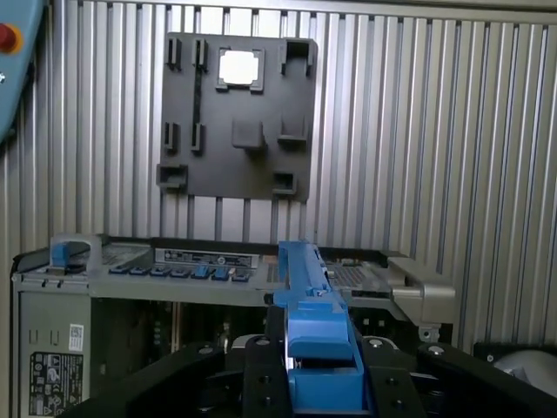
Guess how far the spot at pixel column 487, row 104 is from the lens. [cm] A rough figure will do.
48cm

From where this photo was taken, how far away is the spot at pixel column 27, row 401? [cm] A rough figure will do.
32cm

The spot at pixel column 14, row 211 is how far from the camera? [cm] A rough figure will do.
47cm

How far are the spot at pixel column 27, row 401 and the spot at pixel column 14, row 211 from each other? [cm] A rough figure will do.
27cm

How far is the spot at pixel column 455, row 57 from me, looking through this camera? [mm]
484mm

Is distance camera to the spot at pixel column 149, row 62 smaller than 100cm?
yes

